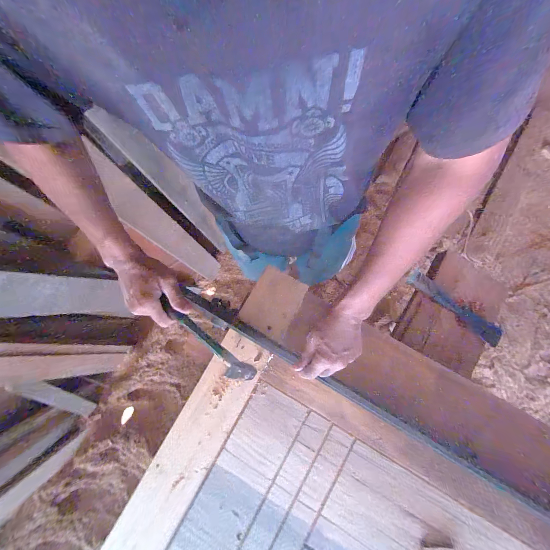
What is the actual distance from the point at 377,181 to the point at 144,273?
365 mm

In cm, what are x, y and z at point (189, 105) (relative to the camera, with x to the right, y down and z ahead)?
(-7.2, -14.2, 20.3)

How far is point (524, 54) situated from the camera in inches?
6.12

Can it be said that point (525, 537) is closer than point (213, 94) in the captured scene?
No

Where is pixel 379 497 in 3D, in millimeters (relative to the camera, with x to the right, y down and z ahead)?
(185, 394, 431)

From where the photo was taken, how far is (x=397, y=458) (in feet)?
1.402

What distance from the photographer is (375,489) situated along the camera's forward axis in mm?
432

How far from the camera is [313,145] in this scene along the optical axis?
0.755 ft

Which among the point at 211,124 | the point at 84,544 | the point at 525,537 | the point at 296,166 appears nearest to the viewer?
the point at 211,124

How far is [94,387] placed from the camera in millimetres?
1026

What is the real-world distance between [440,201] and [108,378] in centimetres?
133.7

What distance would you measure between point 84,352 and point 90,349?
0.083ft

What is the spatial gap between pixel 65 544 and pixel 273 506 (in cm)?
113.3

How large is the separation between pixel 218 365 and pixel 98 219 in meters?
0.327

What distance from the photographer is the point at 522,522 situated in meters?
0.394

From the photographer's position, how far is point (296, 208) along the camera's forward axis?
0.985 feet

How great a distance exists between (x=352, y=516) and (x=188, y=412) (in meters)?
0.346

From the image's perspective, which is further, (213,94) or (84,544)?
(84,544)

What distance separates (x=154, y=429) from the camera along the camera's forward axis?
1.088m

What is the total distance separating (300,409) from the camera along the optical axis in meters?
0.464

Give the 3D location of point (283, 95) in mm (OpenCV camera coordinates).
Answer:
(6, -133, 180)

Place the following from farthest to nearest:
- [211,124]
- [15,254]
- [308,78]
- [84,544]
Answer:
[84,544], [15,254], [211,124], [308,78]

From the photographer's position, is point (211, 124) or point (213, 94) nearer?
point (213, 94)
